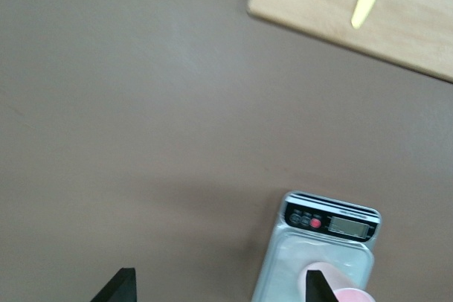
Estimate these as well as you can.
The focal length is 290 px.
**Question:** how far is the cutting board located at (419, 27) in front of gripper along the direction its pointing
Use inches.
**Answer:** Approx. 8.9 in.

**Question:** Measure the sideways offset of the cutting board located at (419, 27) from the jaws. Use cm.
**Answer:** 24.1 cm to the right.

